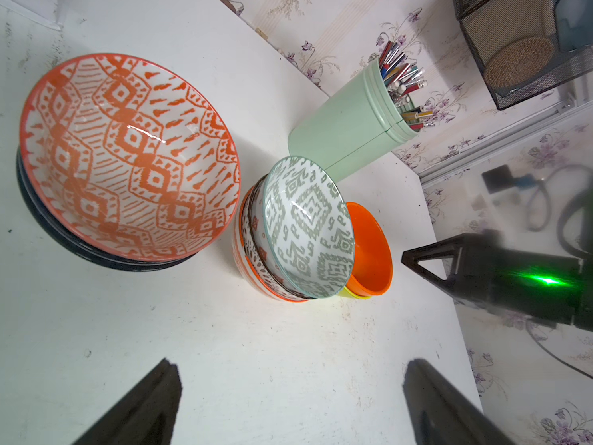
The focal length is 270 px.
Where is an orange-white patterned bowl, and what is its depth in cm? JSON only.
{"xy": [123, 157], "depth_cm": 19.0}
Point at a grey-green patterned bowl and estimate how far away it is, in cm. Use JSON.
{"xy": [308, 226], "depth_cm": 29.5}
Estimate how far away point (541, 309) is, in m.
0.23
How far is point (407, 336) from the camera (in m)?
0.46
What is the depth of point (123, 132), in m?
0.19
